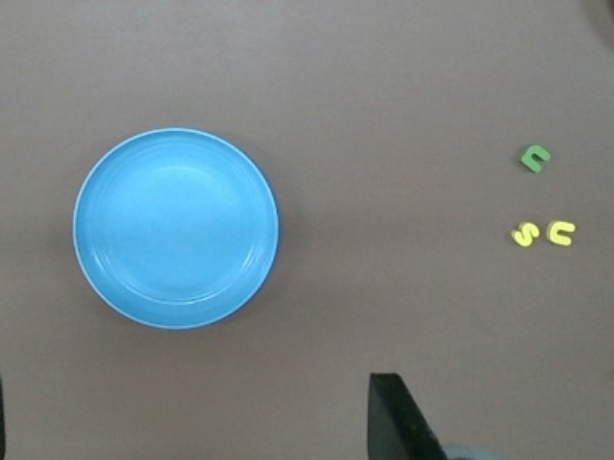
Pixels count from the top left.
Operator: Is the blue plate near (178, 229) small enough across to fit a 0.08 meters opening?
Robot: no
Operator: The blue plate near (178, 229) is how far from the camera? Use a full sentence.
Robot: The camera is separated from the blue plate near (178, 229) by 0.618 meters.
